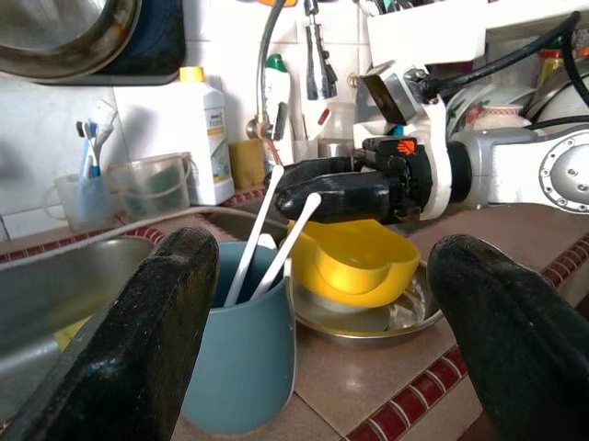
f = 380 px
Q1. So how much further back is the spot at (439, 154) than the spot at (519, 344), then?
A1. 178 mm

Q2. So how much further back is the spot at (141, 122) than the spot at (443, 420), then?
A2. 371 mm

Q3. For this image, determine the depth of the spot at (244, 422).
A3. 217 mm

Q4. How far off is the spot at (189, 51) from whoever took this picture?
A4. 659 mm

